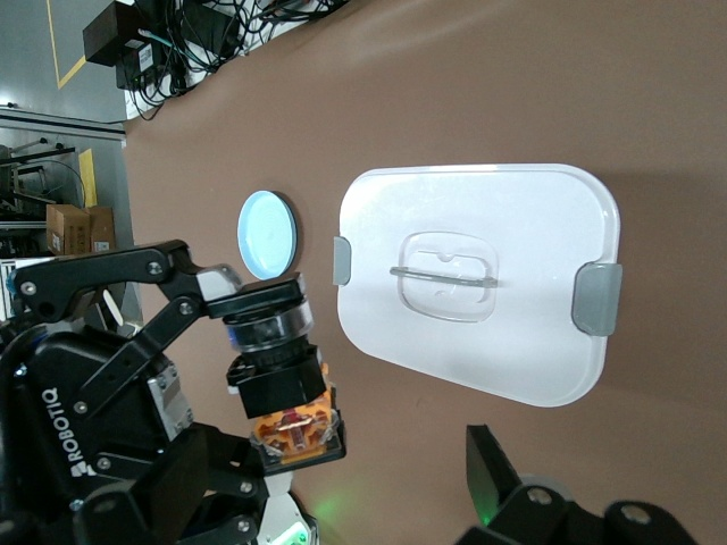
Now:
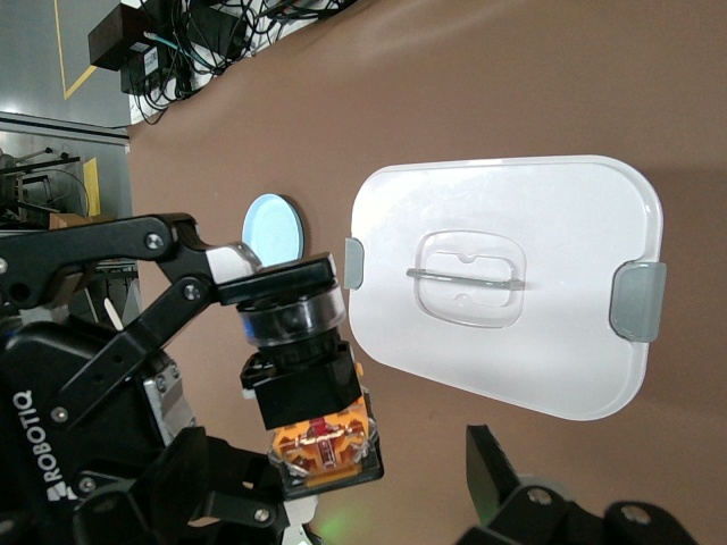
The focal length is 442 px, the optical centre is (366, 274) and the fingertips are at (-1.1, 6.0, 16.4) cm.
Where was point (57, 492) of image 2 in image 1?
[79, 469]
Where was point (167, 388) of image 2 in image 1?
[167, 385]
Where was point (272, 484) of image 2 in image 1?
[254, 463]
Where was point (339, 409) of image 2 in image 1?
[307, 402]
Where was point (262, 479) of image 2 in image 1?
[247, 459]
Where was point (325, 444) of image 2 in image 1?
[296, 430]
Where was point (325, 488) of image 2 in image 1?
[297, 466]
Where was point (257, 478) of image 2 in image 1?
[242, 458]
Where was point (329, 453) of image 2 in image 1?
[300, 437]
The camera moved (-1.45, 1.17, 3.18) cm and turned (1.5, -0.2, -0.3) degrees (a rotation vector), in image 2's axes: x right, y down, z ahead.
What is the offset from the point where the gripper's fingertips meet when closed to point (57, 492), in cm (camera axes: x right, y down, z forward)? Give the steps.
Match in image 1: (79, 469)
Lens distortion: small
With the camera's turn undone = (79, 469) rotated by (-1.5, 0.2, 0.3) degrees = (77, 481)
Parallax in x = 77 - 57 = 20 px
Pixels from centre = 77 - 366 = -289 px
Depth = (focal length * move right - pixels from centre * move ahead) / parallax = (442 * (-1.45) - (-289) * 3.18) / 20 = (-640.9 - (-919.02)) / 20 = 278.12 / 20 = 13.9 cm
Right of the camera: about -9.8 cm
Down from the camera: about 7.0 cm
From the fingertips = (right, down, depth) - fingertips = (-9.8, 7.0, 13.9) - (-1.1, 6.0, 16.4) = (-8.7, 1.0, -2.5) cm
Between the fingers? no
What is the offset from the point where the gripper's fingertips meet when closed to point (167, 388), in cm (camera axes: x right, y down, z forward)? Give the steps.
Match in image 1: (167, 385)
Lens distortion: small
With the camera's turn undone = (167, 385) rotated by (-1.5, 0.2, 0.3) degrees = (167, 396)
Parallax in y = 396 - 388 = 8 px, too small to triangulate
Depth by eye: about 15.0 cm
Right of the camera = (x - centre x) * depth / focal length = (167 - 366) * 15.0 / 442 = -6.8 cm
Down from the camera = (y - centre y) * depth / focal length = (388 - 274) * 15.0 / 442 = 3.9 cm
From the fingertips = (right, down, depth) - fingertips = (-6.8, 3.9, 15.0) - (-1.1, 6.0, 16.4) = (-5.7, -2.1, -1.4) cm
Between the fingers? no
